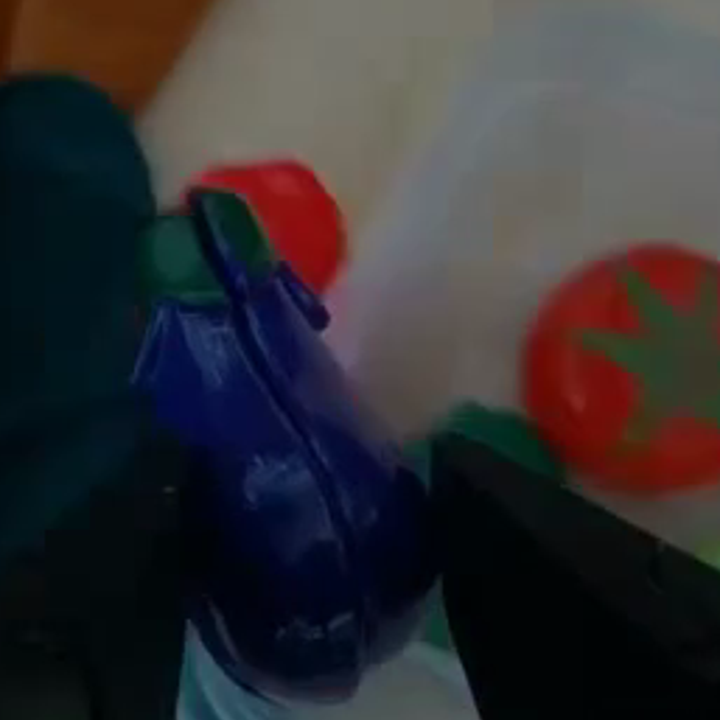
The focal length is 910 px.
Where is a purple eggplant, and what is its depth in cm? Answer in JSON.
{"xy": [281, 486], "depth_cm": 9.4}
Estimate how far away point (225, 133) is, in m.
0.27
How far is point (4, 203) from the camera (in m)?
0.23
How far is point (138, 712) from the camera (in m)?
0.07
